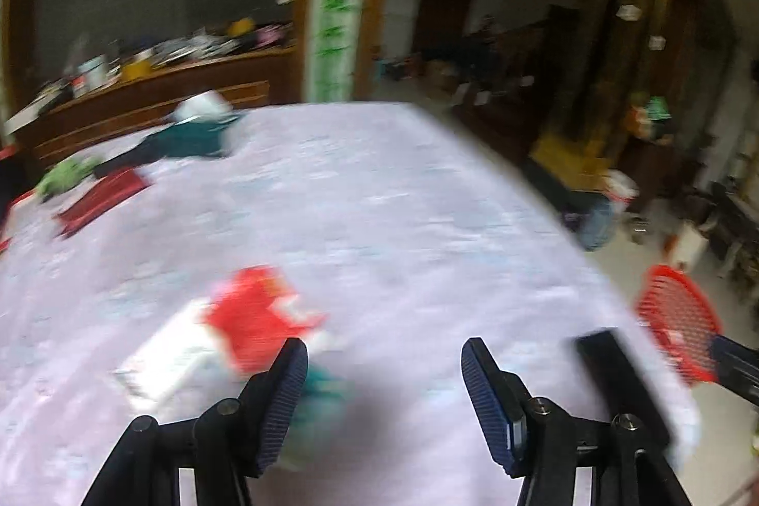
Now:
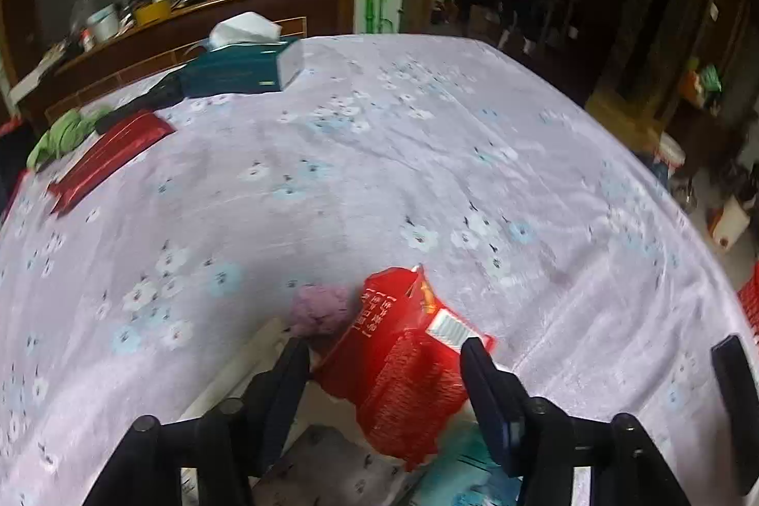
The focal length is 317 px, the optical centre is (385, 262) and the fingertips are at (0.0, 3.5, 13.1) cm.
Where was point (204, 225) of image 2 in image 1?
[168, 249]
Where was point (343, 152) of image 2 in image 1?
[262, 204]
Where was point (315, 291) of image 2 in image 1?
[225, 286]
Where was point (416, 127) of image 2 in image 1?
[318, 185]
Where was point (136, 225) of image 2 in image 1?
[123, 247]
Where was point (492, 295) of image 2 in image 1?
[339, 292]
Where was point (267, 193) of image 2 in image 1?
[210, 231]
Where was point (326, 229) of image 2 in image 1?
[242, 253]
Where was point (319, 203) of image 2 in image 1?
[241, 237]
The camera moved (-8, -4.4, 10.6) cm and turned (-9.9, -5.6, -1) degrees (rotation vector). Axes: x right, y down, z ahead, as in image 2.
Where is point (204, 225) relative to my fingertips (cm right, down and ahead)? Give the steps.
Match in image 1: (168, 249)
Lens distortion: noticeable, but triangulation still works here
Corrected for the turn = (168, 249) rotated by (9.9, 5.6, 1) degrees = (207, 192)
Disparity in y = 192 - 225 = -33 px
Pixels from centre = 192 - 262 = -70 px
Depth = (focal length × move down - pixels from centre × move ahead) / disparity = (317 × (-4.4) - (-70) × 10.6) / (-33) = (-1394.8 - (-742)) / (-33) = -652.8 / (-33) = 19.8 cm
Right of the camera ≈ -12.9 cm
Down from the camera ≈ -2.6 cm
From the fingertips = (right, down, depth) - fingertips = (-12.9, -2.6, 19.8) - (0.0, 3.5, 13.1) = (-12.9, -6.1, 6.7) cm
Is that point where the fingertips would close? no
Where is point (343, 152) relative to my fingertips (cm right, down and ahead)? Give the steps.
Match in image 1: (262, 204)
Lens distortion: too large to triangulate
Depth ≈ 25.6 cm
Right of the camera ≈ -3.6 cm
Down from the camera ≈ -9.4 cm
From the fingertips = (right, down, depth) - fingertips = (-3.6, -9.4, 25.6) - (0.0, 3.5, 13.1) = (-3.6, -12.9, 12.5) cm
Is that point where the fingertips would close? no
